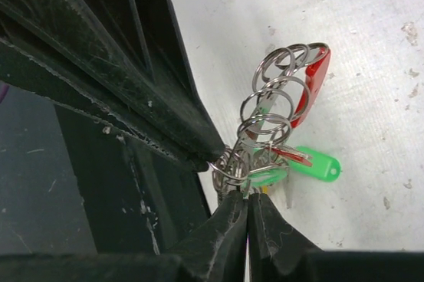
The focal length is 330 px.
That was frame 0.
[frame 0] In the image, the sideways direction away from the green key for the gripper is left.
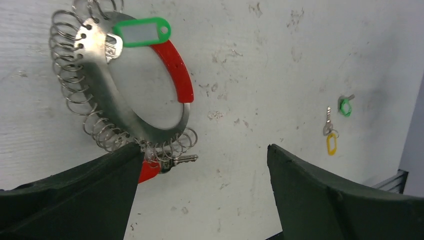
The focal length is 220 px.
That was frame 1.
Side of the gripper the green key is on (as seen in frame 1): left
